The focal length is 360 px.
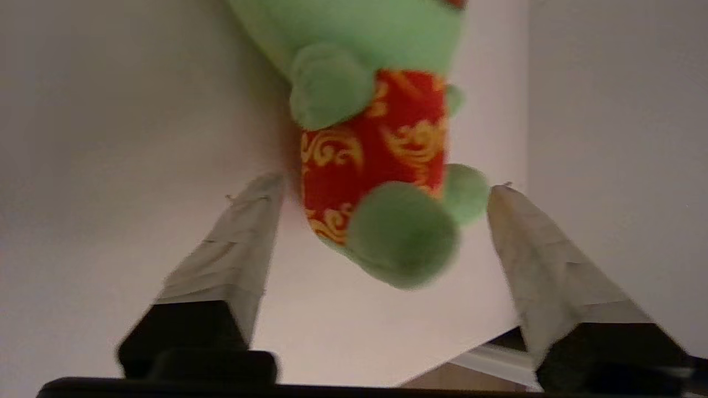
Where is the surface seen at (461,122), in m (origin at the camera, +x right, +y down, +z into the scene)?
(0.103, -0.078, 0.347)

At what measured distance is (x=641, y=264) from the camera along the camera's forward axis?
1.172 feet

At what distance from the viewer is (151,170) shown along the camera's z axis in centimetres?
14.1

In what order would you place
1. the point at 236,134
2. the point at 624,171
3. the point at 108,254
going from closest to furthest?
the point at 108,254 < the point at 236,134 < the point at 624,171

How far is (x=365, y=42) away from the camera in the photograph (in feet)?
0.428

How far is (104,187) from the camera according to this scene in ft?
0.423

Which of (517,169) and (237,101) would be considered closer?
(237,101)

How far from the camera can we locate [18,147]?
0.368 feet

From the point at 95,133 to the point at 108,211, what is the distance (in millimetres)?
28

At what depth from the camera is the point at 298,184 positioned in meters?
0.196

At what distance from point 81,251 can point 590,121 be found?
0.470 m

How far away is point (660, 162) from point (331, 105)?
15.15 inches

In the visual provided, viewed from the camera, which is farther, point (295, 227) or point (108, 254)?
point (295, 227)

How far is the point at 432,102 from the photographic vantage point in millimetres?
143

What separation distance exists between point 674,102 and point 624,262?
166 millimetres

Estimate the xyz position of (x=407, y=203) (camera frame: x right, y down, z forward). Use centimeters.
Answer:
(1.8, 0.0, 12.3)

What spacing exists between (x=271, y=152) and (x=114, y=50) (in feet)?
0.251

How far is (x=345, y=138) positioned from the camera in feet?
0.455

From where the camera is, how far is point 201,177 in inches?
6.16

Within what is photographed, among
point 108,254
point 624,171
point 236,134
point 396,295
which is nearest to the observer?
point 108,254

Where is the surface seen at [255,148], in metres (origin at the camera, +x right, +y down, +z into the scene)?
(-0.049, -0.027, 0.178)

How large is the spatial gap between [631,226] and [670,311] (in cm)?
8.5

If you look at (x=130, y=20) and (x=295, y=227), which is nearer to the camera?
(x=130, y=20)
